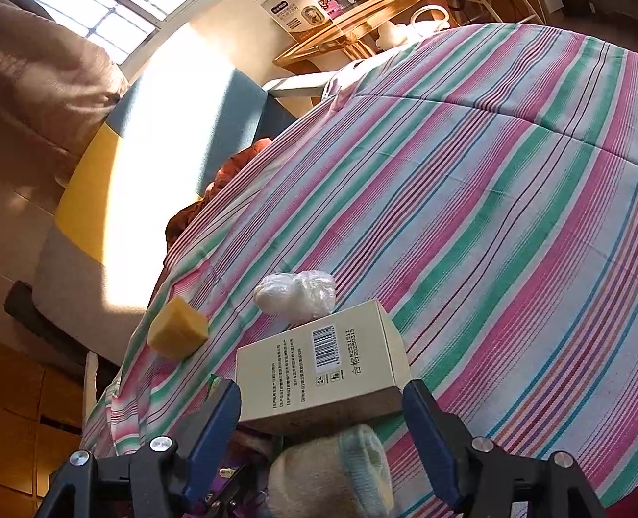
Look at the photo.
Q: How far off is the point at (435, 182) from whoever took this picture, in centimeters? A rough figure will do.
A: 24 cm
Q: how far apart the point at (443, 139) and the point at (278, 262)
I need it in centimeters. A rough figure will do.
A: 21 cm
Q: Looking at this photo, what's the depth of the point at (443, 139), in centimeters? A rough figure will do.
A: 26 cm
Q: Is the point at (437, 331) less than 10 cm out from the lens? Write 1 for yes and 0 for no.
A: 0
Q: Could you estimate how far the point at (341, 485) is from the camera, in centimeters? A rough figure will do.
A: 12 cm
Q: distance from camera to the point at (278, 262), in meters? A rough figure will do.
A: 0.32 m
